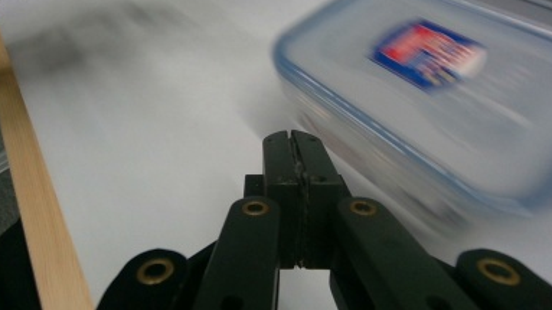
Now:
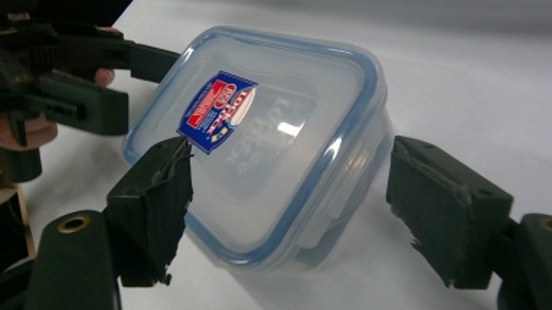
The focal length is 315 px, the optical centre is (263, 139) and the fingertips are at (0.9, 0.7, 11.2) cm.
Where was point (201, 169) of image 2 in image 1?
[418, 106]
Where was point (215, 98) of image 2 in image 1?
[423, 42]
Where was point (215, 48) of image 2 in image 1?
out of view
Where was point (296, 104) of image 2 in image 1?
[542, 78]
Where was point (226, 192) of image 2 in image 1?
[463, 137]
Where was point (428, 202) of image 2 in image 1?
out of view
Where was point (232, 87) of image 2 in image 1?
[448, 39]
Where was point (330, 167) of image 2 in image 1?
out of view
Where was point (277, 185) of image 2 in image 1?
[532, 146]
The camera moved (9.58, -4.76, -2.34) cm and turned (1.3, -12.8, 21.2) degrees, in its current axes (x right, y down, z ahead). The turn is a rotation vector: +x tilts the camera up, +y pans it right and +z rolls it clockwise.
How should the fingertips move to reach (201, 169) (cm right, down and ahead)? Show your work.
In image 1: (418, 106)
Lens distortion: small
Without the rotation = (418, 106) rotated by (-1.3, 12.8, -21.2) degrees = (489, 33)
Shift in x = 489 − 201 = 288 px
Pixels from centre = 489 − 263 = 226 px
Depth = (focal length × move right − pixels from centre × move ahead) / shift = (315 × 9.58 − 226 × (-2.34)) / 288 = (3017.7 − (-528.84)) / 288 = 3546.54 / 288 = 12.3 cm
Right of the camera = (x − centre x) × depth / focal length = (201 − 263) × 12.3 / 315 = -2.4 cm
Down from the camera = (y − centre y) × depth / focal length = (169 − 139) × 12.3 / 315 = 1.2 cm
Offset = (right, down, depth) − fingertips = (-2.4, 1.2, 12.3) − (0.9, 0.7, 11.2) = (-3.3, 0.5, 1.1) cm
Between the fingers? maybe
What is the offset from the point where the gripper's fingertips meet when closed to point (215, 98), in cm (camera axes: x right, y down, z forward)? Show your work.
In image 1: (423, 42)
Lens distortion: small
Without the rotation = (423, 42) rotated by (-1.3, 12.8, -21.2) degrees = (466, -35)
Shift in x = 466 − 215 = 251 px
Pixels from centre = 466 − 263 = 203 px
Depth = (focal length × move right − pixels from centre × move ahead) / shift = (315 × 9.58 − 203 × (-2.34)) / 251 = (3017.7 − (-475.02)) / 251 = 3492.72 / 251 = 13.9 cm
Right of the camera = (x − centre x) × depth / focal length = (215 − 263) × 13.9 / 315 = -2.1 cm
Down from the camera = (y − centre y) × depth / focal length = (98 − 139) × 13.9 / 315 = -1.8 cm
Offset = (right, down, depth) − fingertips = (-2.1, -1.8, 13.9) − (0.9, 0.7, 11.2) = (-3.0, -2.5, 2.7) cm
Between the fingers? no
